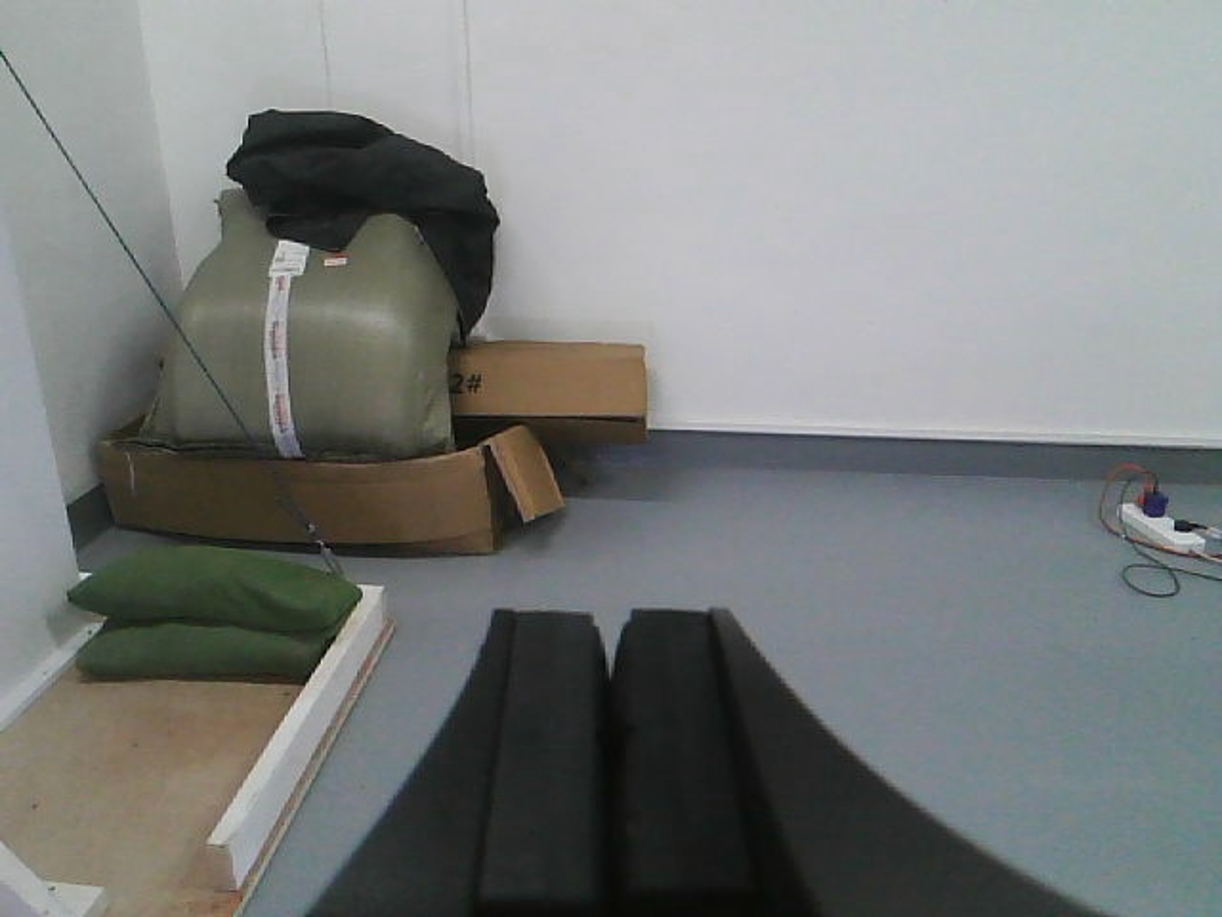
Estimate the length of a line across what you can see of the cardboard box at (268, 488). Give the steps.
Actual size ≈ 97.6 cm
Edges: (105, 488), (558, 490)
Apparent size = sqrt((558 - 105)^2 + (490 - 488)^2) = 453 px
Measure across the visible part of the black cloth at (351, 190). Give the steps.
Actual size ≈ 59.6 cm
Edges: (243, 133), (492, 264)
Apparent size = sqrt((492 - 243)^2 + (264 - 133)^2) = 281 px
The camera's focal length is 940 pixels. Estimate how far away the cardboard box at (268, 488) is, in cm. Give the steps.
Distance = focal length * actual size / apparent size = 940 * 97.6 / 453 = 202.5 cm
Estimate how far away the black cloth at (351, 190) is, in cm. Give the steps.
Distance = focal length * actual size / apparent size = 940 * 59.6 / 281 = 199.4 cm
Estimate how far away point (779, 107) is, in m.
2.18
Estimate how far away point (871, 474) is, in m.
2.44
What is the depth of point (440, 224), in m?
2.10
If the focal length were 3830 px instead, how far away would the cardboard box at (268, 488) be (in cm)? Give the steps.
Distance = focal length * actual size / apparent size = 3830 * 97.6 / 453 = 825.2 cm
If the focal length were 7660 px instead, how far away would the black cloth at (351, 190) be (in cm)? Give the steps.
Distance = focal length * actual size / apparent size = 7660 * 59.6 / 281 = 1624.7 cm
